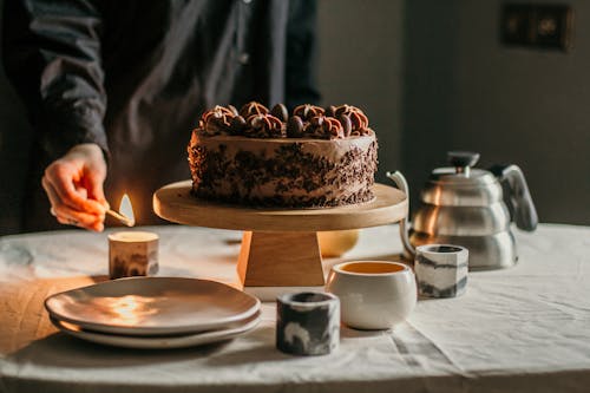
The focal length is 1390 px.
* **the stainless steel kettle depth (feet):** 5.4
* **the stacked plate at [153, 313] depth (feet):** 4.6
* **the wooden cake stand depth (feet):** 5.1
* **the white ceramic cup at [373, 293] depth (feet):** 4.5
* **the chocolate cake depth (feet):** 5.0
